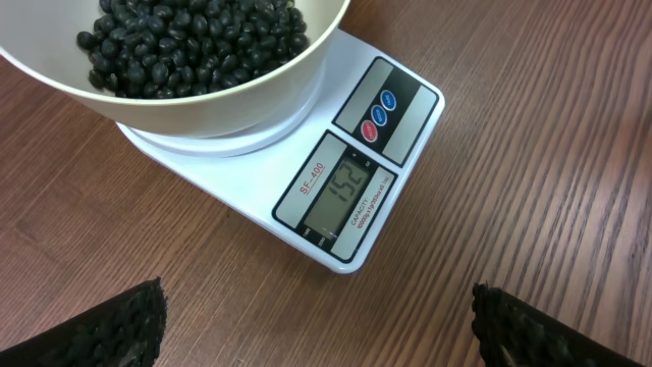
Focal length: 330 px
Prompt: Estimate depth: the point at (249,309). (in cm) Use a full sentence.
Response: Relative to the camera, the point at (249,309) sits at a depth of 20.0 centimeters.

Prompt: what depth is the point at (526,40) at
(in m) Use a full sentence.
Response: The estimated depth of the point at (526,40) from the camera is 0.290 meters.

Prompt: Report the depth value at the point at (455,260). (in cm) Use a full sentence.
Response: The distance from the camera to the point at (455,260) is 22.1 centimeters.

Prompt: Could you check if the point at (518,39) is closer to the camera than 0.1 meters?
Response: Nope.

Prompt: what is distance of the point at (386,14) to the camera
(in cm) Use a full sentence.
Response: In camera coordinates, the point at (386,14) has a depth of 28.5 centimeters.

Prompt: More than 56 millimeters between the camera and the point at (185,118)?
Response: Yep.

